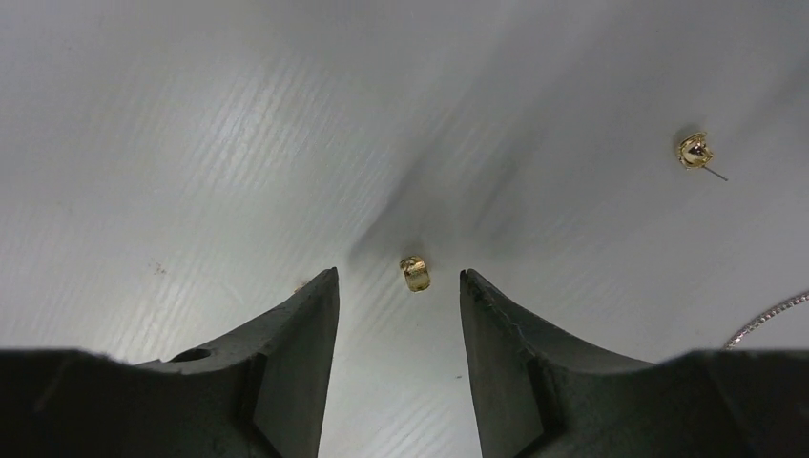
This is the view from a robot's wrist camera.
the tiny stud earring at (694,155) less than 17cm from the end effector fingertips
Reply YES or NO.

YES

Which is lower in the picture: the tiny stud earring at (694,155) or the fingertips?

the fingertips

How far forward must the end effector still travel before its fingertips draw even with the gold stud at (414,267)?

0.9cm

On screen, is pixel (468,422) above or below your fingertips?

below

